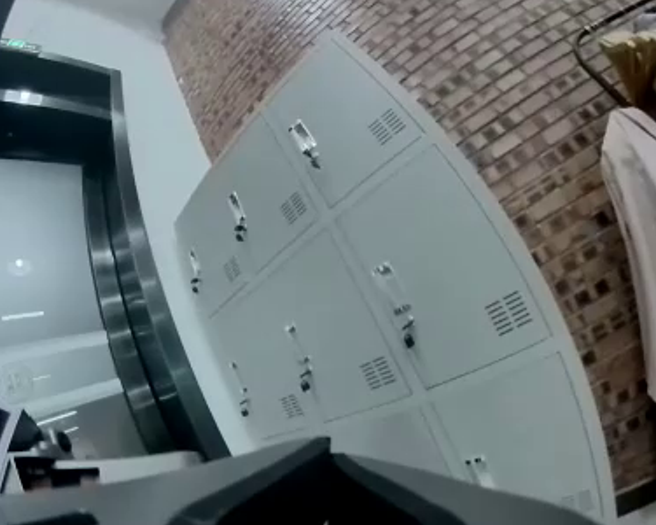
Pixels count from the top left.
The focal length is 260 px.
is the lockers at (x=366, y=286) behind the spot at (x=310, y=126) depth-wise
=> No
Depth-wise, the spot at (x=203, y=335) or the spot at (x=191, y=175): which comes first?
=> spot at (x=203, y=335)
